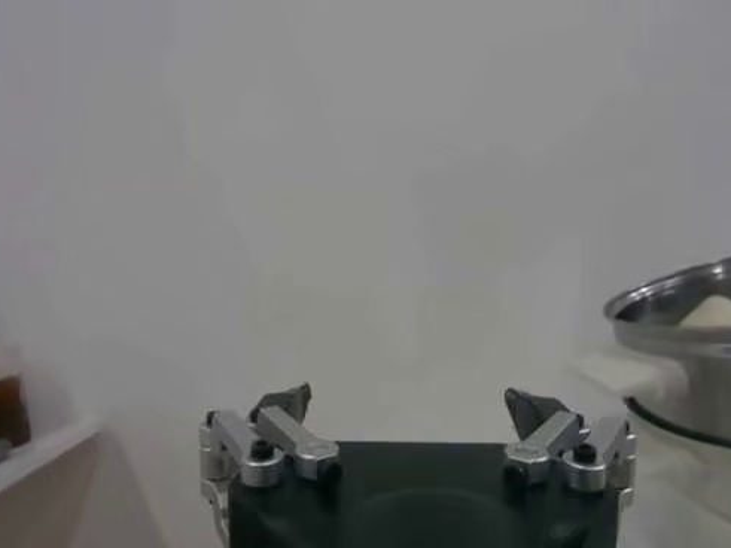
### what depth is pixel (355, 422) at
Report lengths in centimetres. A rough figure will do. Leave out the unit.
68

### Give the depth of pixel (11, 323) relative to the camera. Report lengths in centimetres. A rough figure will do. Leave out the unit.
68

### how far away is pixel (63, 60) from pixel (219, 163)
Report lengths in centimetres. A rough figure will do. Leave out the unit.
24

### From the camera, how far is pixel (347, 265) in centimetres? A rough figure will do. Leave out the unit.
66

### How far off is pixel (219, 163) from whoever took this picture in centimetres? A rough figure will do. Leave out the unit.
65

